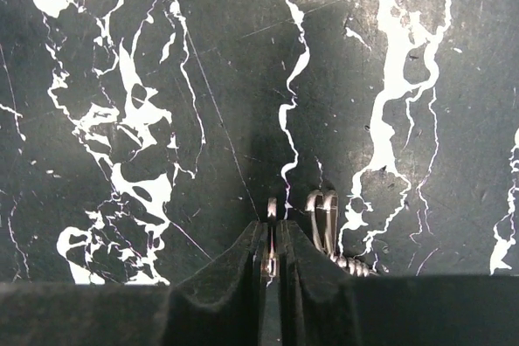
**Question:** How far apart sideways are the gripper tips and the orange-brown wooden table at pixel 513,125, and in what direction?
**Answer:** There isn't an orange-brown wooden table in this view.

**Question:** How far am I from the small coil, measured at the fingertips?
**Answer:** About 1.0 inches from the small coil.

